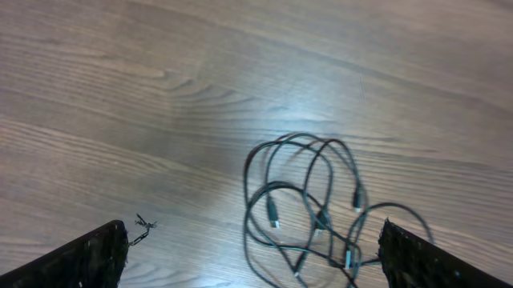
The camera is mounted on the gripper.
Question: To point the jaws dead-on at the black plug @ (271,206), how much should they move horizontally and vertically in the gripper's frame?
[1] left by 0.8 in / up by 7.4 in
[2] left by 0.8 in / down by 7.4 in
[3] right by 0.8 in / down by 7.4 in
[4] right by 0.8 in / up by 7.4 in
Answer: 3

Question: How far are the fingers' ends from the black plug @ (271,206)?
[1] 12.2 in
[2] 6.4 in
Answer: 1

